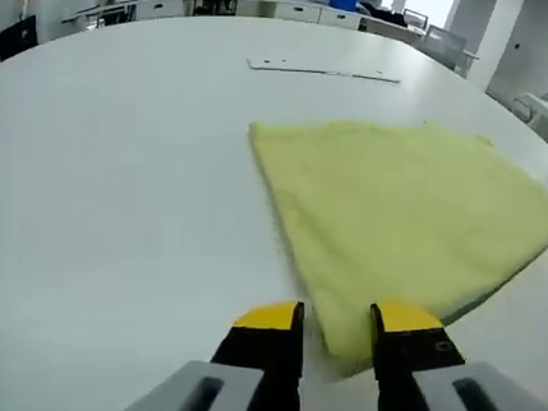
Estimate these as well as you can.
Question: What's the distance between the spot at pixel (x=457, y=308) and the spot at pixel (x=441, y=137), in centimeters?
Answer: 23.7 centimeters or so.

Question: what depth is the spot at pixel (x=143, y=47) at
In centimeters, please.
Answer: It's about 43.5 centimeters away.

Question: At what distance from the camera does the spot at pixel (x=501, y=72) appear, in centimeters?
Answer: Maybe 319.2 centimeters.

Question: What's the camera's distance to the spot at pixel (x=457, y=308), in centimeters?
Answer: 13.2 centimeters or so.

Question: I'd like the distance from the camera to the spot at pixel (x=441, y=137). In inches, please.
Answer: 11.2 inches.

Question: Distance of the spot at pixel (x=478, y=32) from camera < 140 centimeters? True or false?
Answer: false

